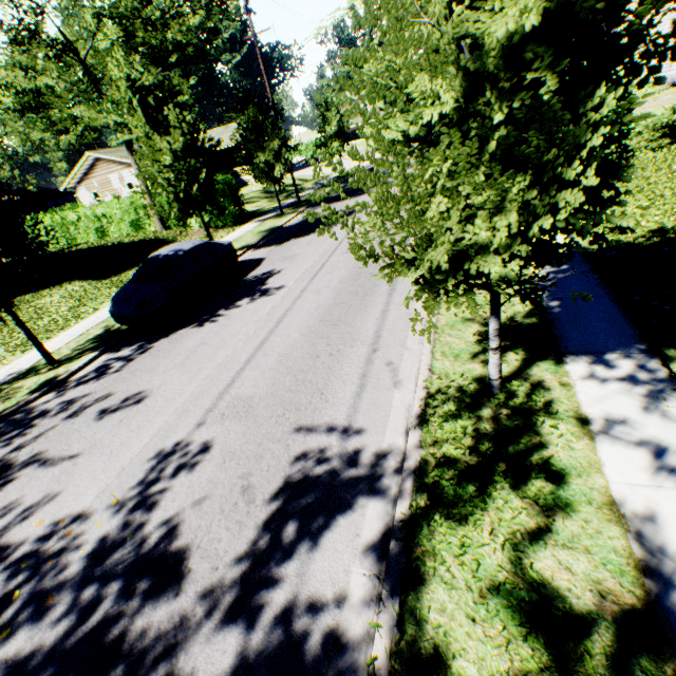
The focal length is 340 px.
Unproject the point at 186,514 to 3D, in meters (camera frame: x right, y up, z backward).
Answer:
(-1.98, -2.31, -4.41)

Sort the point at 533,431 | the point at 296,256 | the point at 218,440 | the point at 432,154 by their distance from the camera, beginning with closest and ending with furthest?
1. the point at 432,154
2. the point at 533,431
3. the point at 218,440
4. the point at 296,256

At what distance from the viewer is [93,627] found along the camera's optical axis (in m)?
3.51

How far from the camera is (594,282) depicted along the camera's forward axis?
22.0 ft

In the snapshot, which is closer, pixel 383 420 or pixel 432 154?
pixel 432 154

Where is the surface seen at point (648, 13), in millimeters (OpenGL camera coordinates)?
(1996, 2091, -2176)

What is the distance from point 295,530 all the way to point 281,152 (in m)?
19.6

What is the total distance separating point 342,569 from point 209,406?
12.8ft

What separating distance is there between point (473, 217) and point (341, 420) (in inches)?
135

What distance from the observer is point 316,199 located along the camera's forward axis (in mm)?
3299

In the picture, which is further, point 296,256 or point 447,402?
point 296,256

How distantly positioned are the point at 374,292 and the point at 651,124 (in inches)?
671

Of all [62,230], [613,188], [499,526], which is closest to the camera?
[613,188]

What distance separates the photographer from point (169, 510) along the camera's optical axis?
4527mm

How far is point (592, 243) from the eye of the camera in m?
2.89

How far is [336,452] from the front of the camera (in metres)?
4.73

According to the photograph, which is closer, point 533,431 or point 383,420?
point 533,431

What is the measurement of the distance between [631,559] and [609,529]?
0.83 feet

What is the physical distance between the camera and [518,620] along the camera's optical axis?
2727mm

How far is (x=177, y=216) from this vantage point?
543 inches

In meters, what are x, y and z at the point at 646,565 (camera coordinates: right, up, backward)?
(2.61, -1.92, -2.86)

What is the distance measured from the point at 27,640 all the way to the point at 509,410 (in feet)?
19.9

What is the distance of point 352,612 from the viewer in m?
3.14
